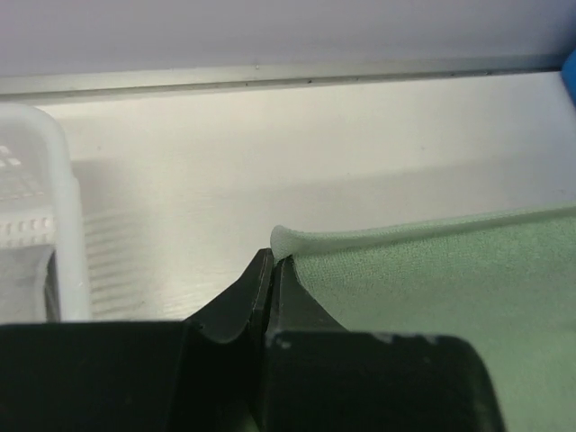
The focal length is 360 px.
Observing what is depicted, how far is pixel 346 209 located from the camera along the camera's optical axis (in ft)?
1.221

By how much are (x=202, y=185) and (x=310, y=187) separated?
0.368ft

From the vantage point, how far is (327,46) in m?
0.412

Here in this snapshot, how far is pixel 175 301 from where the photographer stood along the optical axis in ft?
1.051

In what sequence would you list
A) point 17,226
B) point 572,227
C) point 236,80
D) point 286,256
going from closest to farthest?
point 286,256 < point 572,227 < point 17,226 < point 236,80

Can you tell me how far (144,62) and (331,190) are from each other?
248mm

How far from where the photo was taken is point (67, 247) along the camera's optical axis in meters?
0.233

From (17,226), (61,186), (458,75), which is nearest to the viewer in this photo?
(61,186)

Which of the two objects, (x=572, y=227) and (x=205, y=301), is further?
(x=205, y=301)

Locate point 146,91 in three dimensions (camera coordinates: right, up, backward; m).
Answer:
(-0.153, 0.141, -0.385)

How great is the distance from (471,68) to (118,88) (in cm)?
44.1

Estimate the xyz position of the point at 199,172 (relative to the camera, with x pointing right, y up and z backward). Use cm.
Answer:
(-8.9, 4.9, -36.2)

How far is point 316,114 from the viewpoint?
402 mm

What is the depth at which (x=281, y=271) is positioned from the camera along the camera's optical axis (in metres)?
0.117

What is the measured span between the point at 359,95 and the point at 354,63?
0.169 feet

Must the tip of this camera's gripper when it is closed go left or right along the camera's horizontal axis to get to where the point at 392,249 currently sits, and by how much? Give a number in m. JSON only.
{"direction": "right", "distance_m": 0.058}

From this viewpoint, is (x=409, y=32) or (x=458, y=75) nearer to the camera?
(x=409, y=32)

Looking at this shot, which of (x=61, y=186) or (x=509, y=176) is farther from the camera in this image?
(x=509, y=176)

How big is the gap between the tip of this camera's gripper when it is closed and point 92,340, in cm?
11.8

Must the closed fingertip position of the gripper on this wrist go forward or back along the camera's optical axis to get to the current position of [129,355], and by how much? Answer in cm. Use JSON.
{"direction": "back", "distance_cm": 11.8}

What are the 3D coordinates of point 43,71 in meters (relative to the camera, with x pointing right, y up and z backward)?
(-0.258, 0.158, -0.372)

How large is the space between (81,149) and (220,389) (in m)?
0.370

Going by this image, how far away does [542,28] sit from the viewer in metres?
0.448

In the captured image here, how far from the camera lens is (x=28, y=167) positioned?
0.946 feet

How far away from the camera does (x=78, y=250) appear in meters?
0.234

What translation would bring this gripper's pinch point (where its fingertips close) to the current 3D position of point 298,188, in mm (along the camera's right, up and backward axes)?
(18, 50, -222)

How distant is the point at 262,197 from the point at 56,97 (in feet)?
0.793
